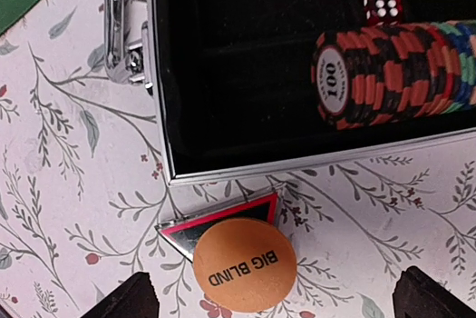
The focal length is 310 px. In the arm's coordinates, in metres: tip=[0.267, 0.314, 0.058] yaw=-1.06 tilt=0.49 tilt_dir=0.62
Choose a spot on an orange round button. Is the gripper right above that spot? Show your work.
Orange round button: pixel (245, 260)
Where the gripper would land: (280, 254)
Error right in the picture ≈ -0.015 m
Error up in the picture ≈ -0.003 m
Picture right, in the arm's axes = (cos(yaw), sin(yaw)) = (cos(-1.06), sin(-1.06)) = (0.489, -0.872)
Picture up, in the arm's axes = (-sin(yaw), cos(yaw)) = (0.872, 0.489)
Move = error right * picture right + error up * picture up = -0.015 * (0.489, -0.872) + (-0.003) * (0.872, 0.489) = (-0.010, 0.012) m
Target = tip + move = (0.267, 0.314) + (-0.010, 0.012) = (0.257, 0.326) m
Distance to move = sqrt((-0.010)^2 + 0.012^2) = 0.016 m
Lined up (within 0.02 m)? 0.016 < 0.02, so yes
